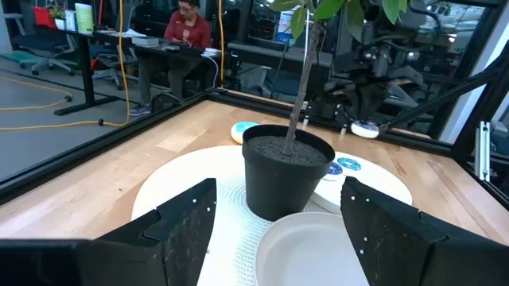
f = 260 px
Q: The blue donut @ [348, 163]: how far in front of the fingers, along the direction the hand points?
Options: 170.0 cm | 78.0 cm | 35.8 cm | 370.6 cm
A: 35.8 cm
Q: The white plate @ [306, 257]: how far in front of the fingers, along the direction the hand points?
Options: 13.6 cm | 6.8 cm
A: 13.6 cm
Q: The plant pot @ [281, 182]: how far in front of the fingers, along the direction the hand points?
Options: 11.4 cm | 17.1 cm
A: 17.1 cm
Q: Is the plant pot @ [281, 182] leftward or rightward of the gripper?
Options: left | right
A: right
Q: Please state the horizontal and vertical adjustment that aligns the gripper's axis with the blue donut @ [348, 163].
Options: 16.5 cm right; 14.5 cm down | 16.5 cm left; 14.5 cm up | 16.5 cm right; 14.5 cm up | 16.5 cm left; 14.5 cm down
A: 16.5 cm right; 14.5 cm down
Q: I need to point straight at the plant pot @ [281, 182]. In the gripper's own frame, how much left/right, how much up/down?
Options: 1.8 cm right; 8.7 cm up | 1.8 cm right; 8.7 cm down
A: 1.8 cm right; 8.7 cm down
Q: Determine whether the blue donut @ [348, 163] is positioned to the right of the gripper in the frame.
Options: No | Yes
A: Yes
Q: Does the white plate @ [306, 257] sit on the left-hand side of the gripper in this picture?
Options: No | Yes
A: No
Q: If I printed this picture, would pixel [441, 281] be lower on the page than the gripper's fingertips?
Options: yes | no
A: yes
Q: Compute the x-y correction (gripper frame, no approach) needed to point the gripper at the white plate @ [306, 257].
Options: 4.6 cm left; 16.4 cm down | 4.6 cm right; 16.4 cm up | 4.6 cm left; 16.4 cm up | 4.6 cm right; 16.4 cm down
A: 4.6 cm right; 16.4 cm down
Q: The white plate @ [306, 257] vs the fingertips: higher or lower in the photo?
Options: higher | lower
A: lower
